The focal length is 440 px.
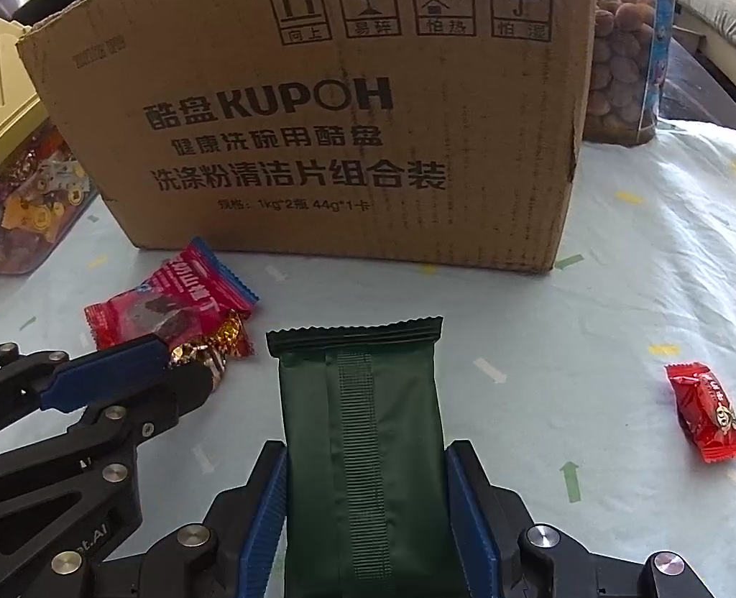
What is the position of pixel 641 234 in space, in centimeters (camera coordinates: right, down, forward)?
(13.8, -3.5, 19.3)

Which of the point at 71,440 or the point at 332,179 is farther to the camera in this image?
the point at 332,179

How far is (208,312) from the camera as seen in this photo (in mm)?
183

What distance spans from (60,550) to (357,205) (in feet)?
0.512

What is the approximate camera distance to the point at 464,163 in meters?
0.147

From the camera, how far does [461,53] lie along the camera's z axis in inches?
4.50

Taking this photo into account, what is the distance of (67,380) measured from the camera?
0.414ft

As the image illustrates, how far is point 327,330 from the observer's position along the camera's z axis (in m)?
0.124

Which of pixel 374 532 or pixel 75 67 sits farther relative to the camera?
pixel 75 67

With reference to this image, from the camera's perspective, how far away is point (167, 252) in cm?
23.8

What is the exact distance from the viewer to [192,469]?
15.2 cm

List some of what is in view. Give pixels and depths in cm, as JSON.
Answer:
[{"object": "nut jar", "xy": [627, 54], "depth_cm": 19.8}, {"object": "green packet", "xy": [365, 471], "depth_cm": 10.6}]

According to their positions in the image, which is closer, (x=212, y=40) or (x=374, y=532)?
(x=374, y=532)

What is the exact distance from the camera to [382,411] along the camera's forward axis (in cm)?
11.4

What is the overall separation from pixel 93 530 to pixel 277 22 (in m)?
0.148

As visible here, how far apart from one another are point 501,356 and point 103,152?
0.661 feet

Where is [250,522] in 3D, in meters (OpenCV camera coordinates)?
(-0.023, 0.043, 0.076)

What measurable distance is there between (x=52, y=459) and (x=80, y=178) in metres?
0.286
